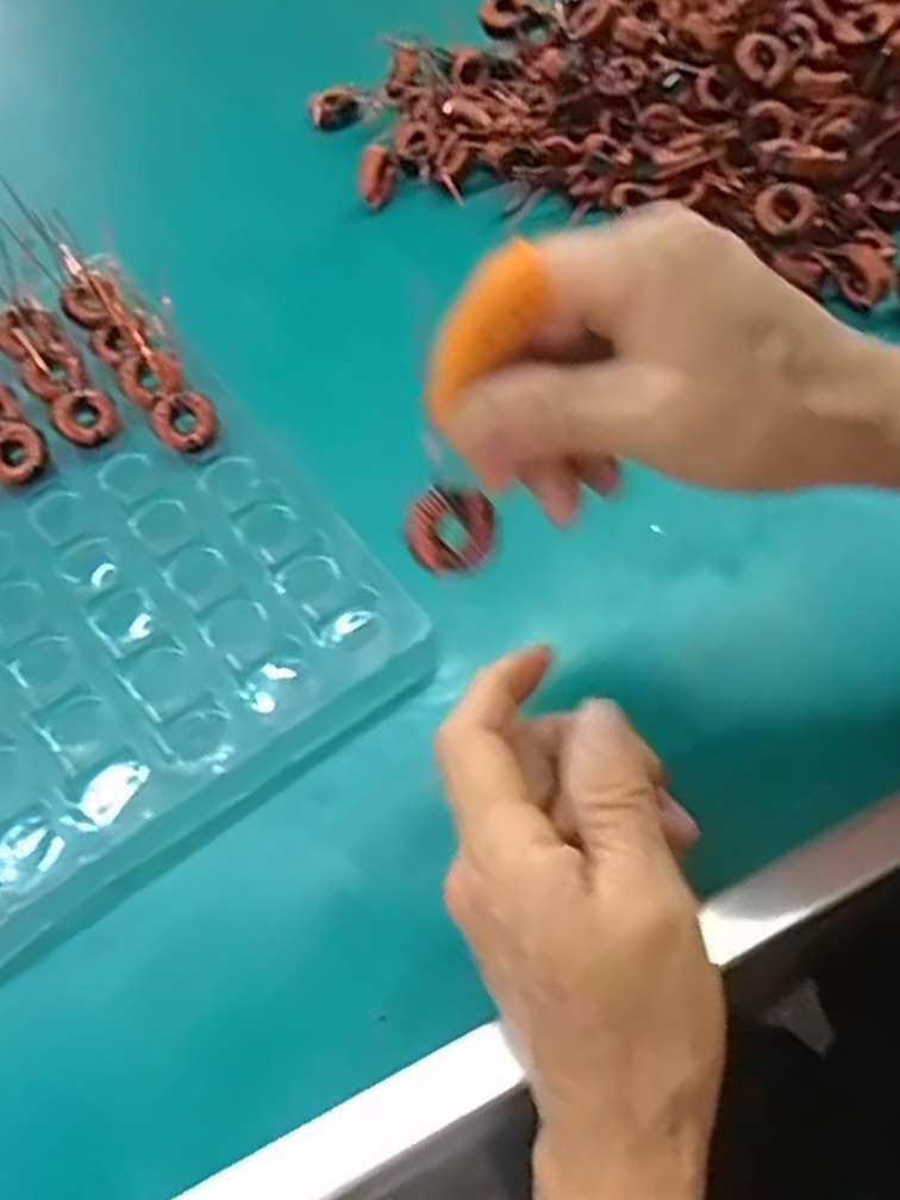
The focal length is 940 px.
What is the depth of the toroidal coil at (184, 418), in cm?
41.5
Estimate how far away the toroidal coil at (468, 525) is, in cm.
28.2
